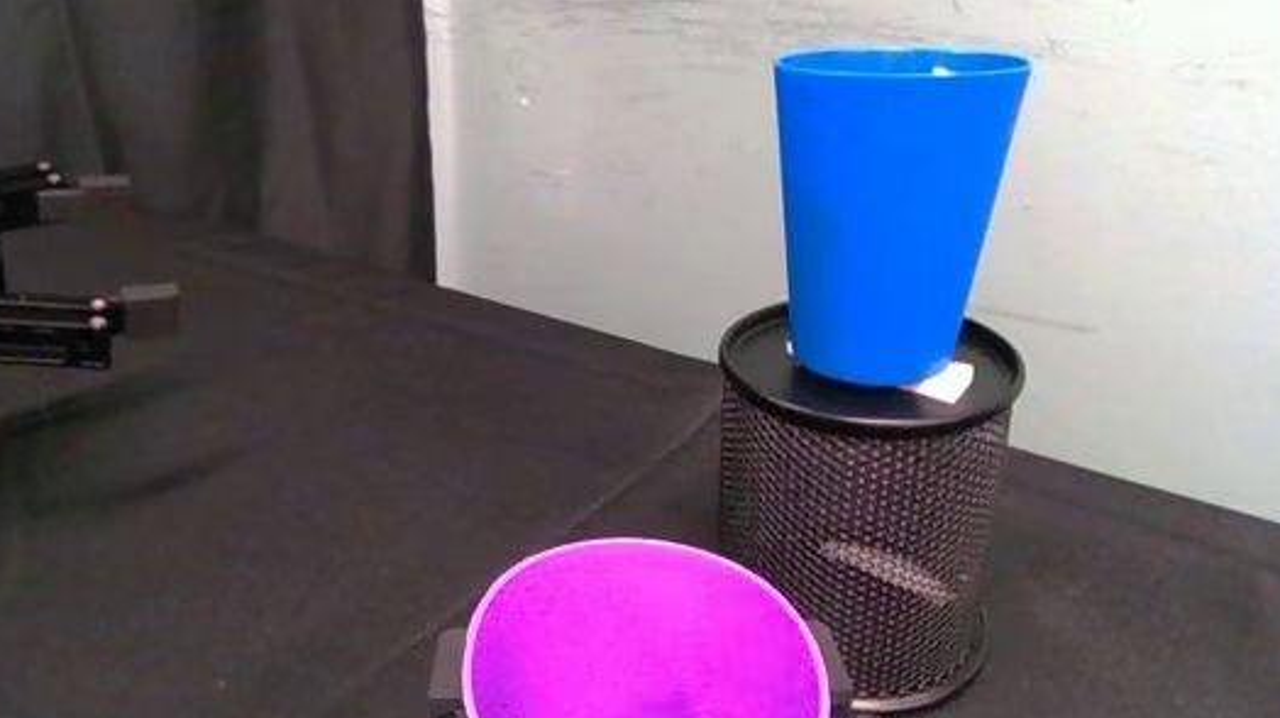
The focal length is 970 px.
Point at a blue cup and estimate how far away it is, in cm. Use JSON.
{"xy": [897, 216], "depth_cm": 23.2}
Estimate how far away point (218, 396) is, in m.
0.486
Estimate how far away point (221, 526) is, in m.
0.376
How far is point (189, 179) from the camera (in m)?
0.862
